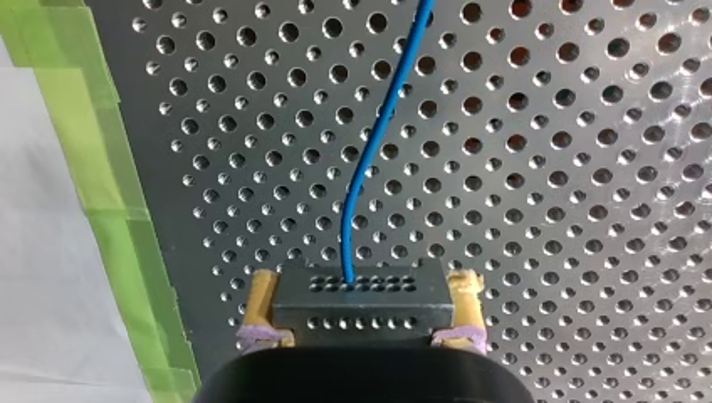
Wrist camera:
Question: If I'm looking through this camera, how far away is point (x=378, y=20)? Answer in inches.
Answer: Close to 8.8 inches.

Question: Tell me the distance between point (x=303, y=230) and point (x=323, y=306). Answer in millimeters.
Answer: Best guess: 169 millimeters.

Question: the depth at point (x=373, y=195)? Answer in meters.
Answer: Maybe 0.264 meters.

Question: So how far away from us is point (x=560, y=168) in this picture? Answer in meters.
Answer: That's 0.244 meters.

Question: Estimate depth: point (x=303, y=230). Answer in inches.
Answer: Depth: 11.1 inches.

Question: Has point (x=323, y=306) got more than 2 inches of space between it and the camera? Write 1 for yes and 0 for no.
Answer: 1

